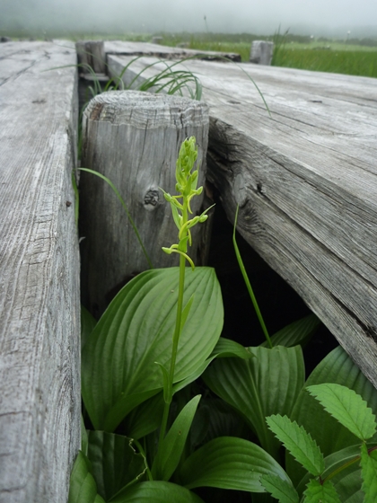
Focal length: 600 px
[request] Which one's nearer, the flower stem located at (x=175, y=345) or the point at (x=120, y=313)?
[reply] The flower stem located at (x=175, y=345).
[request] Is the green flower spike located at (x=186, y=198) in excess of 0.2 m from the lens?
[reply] yep
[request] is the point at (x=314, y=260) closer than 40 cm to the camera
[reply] nope
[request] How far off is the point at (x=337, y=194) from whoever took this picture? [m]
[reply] Approximately 0.557 m.
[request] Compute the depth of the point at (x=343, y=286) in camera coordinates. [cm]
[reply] Roughly 56.0 cm.
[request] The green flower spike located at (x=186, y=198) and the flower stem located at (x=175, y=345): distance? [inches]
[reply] About 4.8 in, straight-line.
